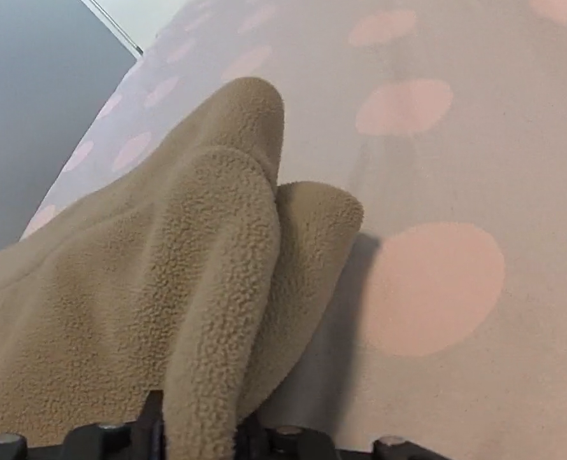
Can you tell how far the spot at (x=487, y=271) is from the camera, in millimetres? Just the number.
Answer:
194
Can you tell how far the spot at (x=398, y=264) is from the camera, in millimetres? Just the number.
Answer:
224
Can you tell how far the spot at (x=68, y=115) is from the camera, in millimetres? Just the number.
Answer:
1773
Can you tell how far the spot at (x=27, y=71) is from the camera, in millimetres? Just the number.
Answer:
1641
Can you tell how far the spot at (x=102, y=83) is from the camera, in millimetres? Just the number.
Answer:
2005
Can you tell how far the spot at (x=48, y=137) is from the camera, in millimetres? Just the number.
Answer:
1657
